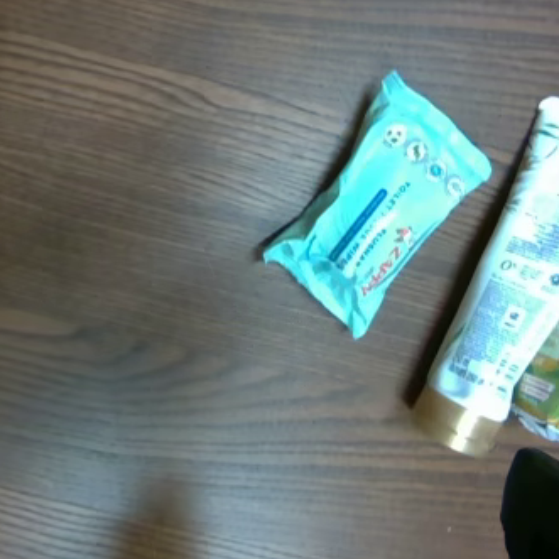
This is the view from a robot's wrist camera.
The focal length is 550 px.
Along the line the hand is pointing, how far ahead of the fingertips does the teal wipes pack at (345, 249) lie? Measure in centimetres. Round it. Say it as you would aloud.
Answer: Twenty-two centimetres
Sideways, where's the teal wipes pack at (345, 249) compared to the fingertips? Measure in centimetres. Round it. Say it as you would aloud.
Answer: Eight centimetres right
